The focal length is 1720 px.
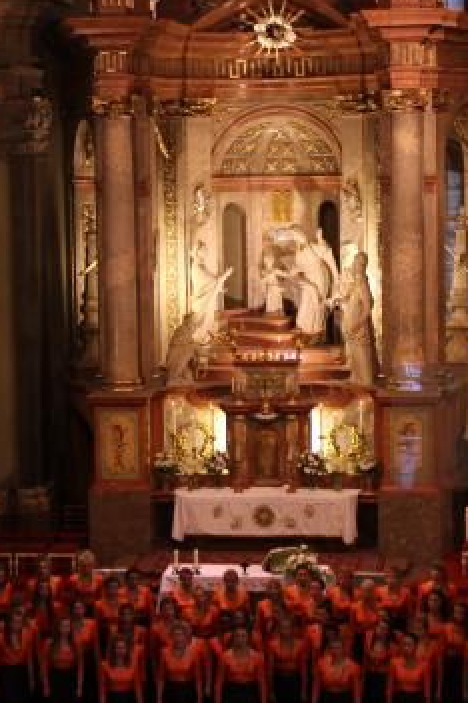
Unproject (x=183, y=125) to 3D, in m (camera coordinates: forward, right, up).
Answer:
(23.65, -0.70, 3.12)

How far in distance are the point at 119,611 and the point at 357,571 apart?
5.76m

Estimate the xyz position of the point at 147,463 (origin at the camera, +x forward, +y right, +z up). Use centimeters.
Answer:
(2256, -114, -146)

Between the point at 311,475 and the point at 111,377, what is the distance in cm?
290

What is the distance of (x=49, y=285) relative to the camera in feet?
78.3

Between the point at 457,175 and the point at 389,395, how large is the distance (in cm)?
374

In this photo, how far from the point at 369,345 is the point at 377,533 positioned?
2479 millimetres

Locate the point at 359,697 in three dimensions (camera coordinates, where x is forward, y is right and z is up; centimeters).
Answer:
(1496, 108, -298)

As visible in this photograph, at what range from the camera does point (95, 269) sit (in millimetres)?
24268

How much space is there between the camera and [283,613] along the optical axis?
1554 centimetres

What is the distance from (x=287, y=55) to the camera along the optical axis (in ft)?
75.7

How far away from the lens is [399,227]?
22200mm

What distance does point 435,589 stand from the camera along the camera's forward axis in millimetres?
16287

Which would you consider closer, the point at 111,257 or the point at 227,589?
the point at 227,589

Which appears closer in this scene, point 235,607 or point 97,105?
point 235,607

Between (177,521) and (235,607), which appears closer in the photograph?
(235,607)

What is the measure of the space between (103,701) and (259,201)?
1023 centimetres

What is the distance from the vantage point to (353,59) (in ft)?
75.5

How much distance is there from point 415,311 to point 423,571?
11.0ft

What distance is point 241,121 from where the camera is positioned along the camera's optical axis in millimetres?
23630

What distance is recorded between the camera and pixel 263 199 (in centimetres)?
2379
